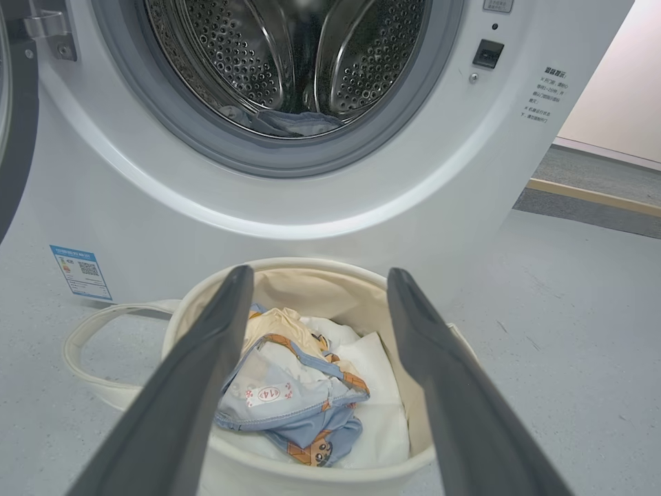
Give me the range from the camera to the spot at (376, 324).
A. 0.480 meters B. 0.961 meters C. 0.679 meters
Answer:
A
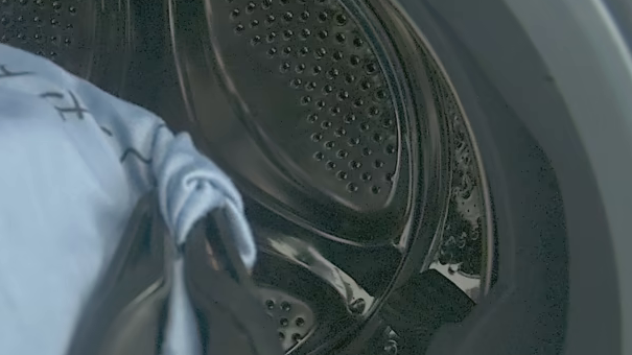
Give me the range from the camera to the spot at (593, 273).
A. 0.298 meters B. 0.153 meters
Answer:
B
